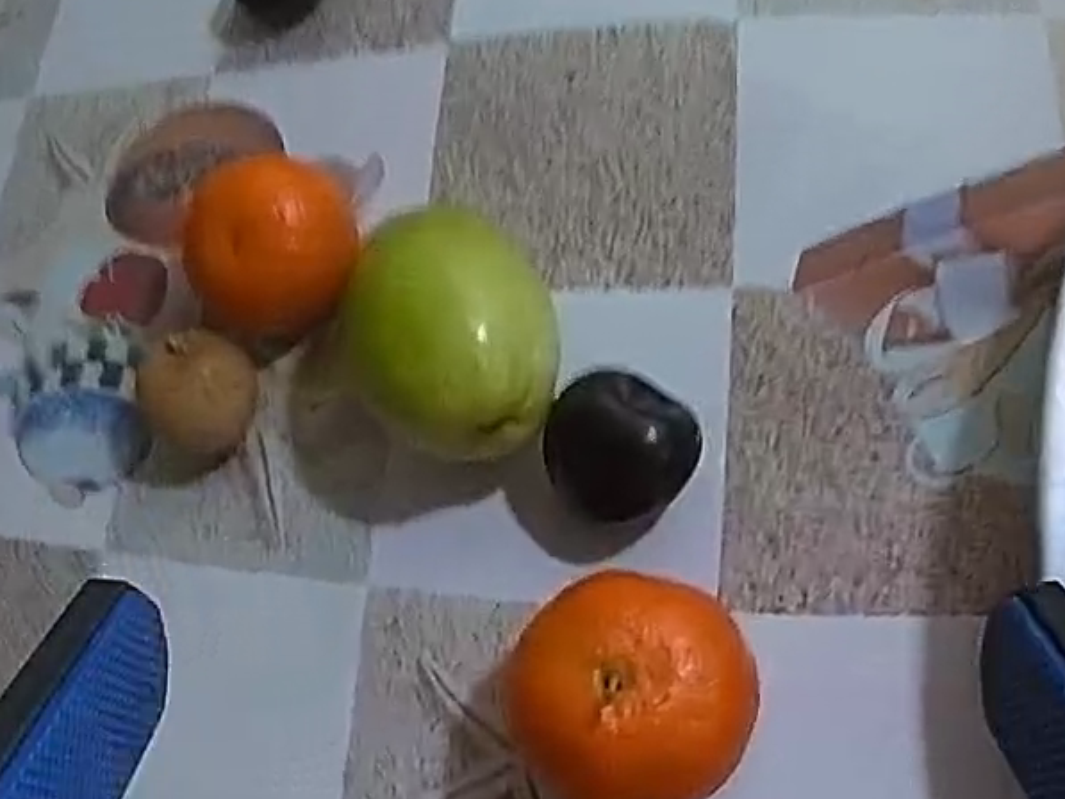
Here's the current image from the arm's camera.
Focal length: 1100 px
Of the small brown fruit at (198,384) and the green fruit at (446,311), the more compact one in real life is the small brown fruit.
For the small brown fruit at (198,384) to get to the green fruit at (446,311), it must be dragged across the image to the right.
